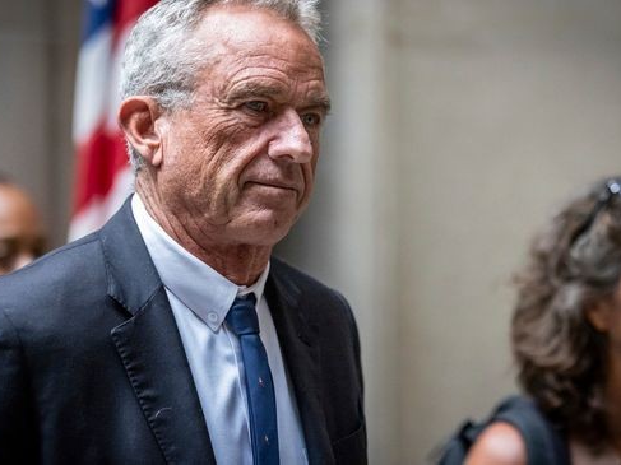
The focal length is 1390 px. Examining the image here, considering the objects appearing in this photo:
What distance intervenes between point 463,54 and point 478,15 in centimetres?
16

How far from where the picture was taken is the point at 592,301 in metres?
3.83

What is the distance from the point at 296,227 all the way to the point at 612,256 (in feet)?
7.42

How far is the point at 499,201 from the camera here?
563 cm

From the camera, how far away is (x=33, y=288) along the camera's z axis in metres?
2.46

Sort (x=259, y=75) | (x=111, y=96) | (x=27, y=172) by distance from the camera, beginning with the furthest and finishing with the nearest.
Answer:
(x=27, y=172) > (x=111, y=96) > (x=259, y=75)

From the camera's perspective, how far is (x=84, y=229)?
5.06 meters

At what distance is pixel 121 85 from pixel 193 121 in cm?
23

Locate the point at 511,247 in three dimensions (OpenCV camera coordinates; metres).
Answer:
(0.82, 0.06, 5.63)

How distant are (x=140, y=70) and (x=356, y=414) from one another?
843 mm

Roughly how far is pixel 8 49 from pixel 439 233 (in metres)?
2.26

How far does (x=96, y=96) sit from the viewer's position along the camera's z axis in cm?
514

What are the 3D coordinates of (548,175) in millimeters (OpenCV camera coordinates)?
(959, -231, 5590)

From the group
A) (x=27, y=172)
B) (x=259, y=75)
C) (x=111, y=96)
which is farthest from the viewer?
(x=27, y=172)

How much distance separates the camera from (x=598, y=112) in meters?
5.57

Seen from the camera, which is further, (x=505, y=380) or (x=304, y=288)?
(x=505, y=380)

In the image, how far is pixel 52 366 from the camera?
2.39 m

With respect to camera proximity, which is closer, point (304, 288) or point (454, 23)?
point (304, 288)

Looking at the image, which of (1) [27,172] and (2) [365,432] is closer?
(2) [365,432]

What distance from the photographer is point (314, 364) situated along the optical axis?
2.80 m

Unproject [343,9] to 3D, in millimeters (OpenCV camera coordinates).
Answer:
(133, -895, 5565)

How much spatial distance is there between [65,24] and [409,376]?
7.98ft

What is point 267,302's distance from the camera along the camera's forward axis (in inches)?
111
